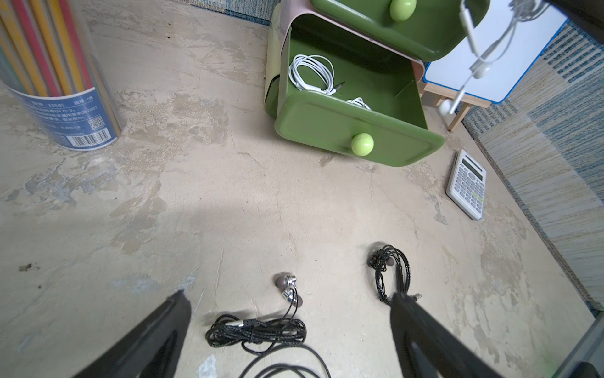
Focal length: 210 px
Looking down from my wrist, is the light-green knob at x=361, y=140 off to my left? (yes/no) No.
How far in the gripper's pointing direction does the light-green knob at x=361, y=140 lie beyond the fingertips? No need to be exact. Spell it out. Sixteen centimetres.
